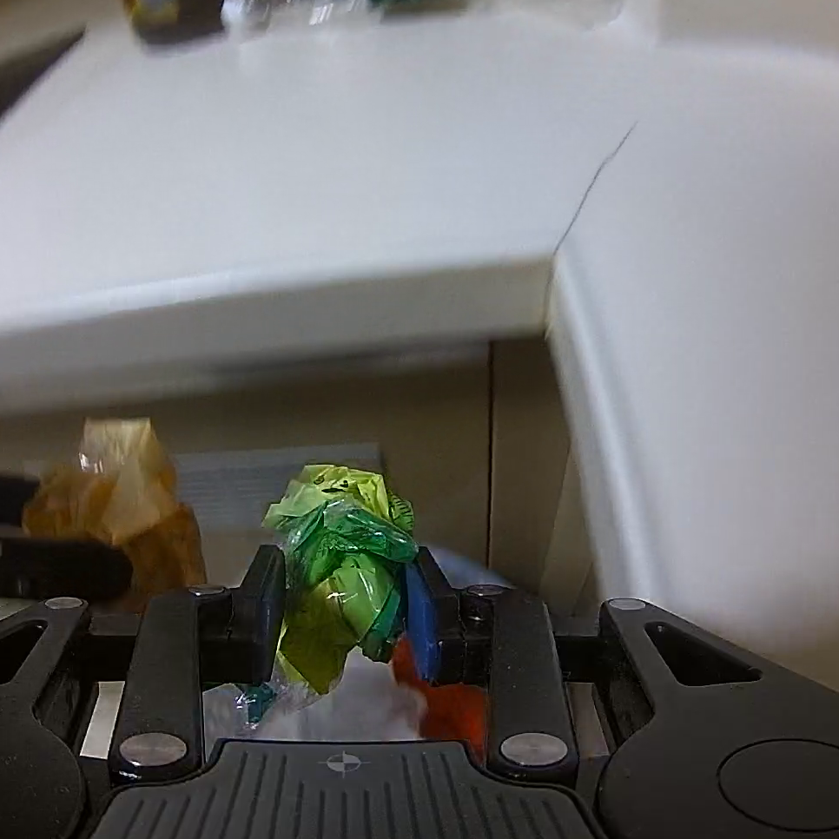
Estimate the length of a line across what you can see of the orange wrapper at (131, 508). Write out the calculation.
Physical size ≈ 5.3 cm
Edges: (75, 465), (204, 564)
Size in pixels = √((204 − 75)² + (564 − 465)²) = 163 px
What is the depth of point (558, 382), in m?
0.304
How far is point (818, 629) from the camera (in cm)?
11.7
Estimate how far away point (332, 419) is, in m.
0.333
